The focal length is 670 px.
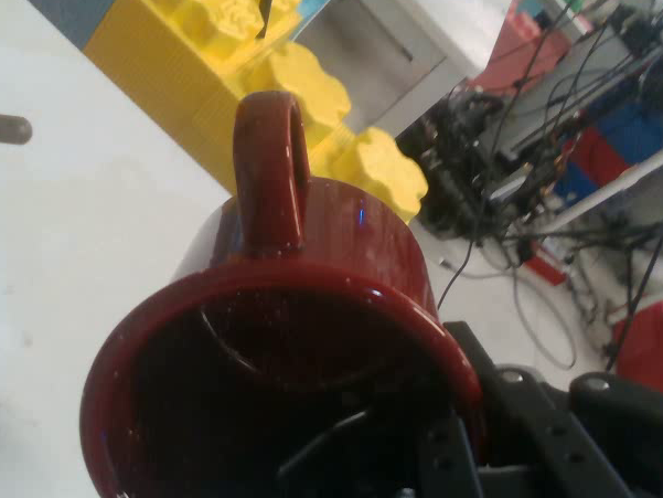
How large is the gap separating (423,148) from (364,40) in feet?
2.228

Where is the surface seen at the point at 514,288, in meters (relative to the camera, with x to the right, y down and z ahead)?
(0.581, 0.126, 2.130)

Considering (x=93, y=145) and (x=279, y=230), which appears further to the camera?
(x=93, y=145)

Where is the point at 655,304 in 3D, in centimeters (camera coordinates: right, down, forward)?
(115.8, 19.8, 241.9)

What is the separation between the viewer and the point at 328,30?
2208mm

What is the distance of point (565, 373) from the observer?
205.4cm

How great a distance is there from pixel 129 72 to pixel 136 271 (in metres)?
0.450

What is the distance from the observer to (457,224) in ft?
6.377

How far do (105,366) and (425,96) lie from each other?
119.5 cm

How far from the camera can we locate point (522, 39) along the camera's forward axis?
2.457m

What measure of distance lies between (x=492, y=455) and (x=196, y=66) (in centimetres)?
72.7

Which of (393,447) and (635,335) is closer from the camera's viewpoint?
(393,447)

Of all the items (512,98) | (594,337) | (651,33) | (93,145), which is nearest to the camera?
(93,145)

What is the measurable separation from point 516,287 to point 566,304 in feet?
1.024

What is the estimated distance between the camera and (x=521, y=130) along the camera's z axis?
6.379ft

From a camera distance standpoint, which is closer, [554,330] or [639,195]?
[554,330]

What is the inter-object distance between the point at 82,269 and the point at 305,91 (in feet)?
1.538

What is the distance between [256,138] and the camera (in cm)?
12.8

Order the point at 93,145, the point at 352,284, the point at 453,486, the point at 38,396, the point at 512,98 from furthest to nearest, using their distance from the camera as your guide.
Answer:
the point at 512,98 > the point at 93,145 > the point at 38,396 > the point at 352,284 > the point at 453,486

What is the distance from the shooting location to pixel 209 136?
0.831 metres

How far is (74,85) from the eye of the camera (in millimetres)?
495

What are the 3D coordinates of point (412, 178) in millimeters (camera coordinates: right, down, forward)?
(108, -95, 893)

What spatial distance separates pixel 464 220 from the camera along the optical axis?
192.3 cm
